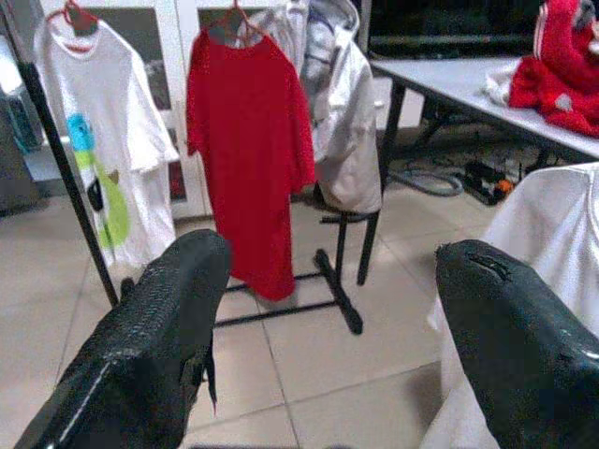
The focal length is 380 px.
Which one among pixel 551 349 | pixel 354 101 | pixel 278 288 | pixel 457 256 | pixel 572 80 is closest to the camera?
pixel 551 349

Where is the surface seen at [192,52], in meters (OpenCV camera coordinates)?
(-0.251, -0.392, 0.855)

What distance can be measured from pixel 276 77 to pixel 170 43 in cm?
60.7

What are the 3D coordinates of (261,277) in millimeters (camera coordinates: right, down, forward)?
(-110, 141, 1016)

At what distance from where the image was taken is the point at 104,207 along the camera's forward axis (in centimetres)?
90.4

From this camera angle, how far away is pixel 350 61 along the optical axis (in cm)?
75.9

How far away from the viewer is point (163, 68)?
47.02 inches

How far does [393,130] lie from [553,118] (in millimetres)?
438

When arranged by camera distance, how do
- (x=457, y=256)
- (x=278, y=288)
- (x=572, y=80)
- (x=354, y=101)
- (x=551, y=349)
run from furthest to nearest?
(x=278, y=288) > (x=354, y=101) > (x=572, y=80) > (x=457, y=256) > (x=551, y=349)

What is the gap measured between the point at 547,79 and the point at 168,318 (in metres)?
0.71

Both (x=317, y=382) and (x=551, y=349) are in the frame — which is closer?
(x=551, y=349)

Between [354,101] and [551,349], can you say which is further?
[354,101]

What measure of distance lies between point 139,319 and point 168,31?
1.27 metres

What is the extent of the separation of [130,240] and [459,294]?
948mm

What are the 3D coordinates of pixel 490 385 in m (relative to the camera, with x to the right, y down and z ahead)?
(0.038, 0.032, 0.076)

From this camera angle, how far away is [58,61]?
744 millimetres

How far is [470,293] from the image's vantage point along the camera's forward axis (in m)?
0.08

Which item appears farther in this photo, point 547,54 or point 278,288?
point 278,288

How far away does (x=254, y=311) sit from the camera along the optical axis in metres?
1.15

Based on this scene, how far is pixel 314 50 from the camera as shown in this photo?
2.587 feet

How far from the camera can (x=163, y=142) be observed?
2.276 ft

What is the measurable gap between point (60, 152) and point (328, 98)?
1.831 feet

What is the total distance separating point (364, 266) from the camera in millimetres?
1210
